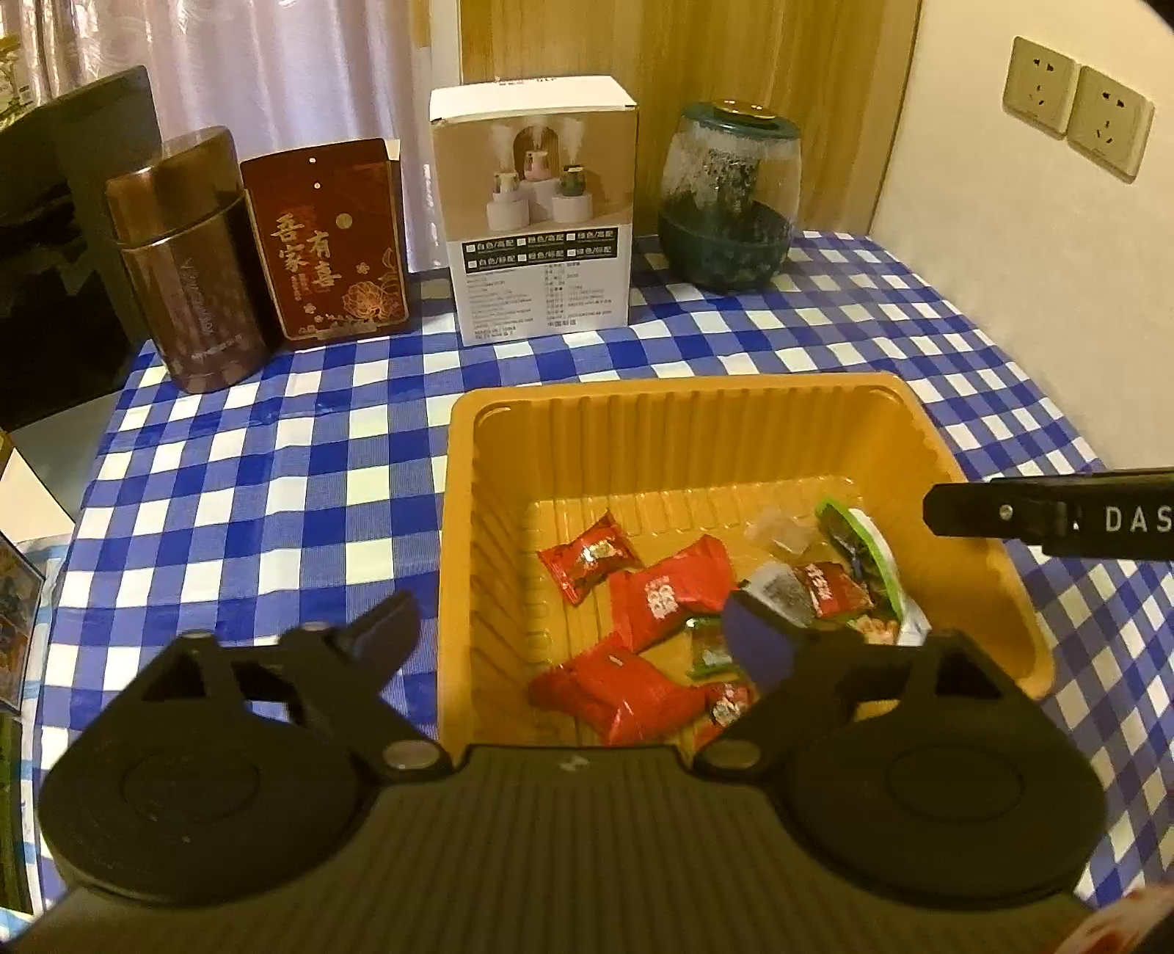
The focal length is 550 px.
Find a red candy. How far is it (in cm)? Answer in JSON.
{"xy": [654, 601], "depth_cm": 24.5}
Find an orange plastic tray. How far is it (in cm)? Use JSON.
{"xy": [682, 459], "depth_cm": 31.3}
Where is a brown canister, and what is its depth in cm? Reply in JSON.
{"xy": [181, 210], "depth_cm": 27.7}
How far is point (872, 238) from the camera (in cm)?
59.8
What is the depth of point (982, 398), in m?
0.395
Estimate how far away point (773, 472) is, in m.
0.325
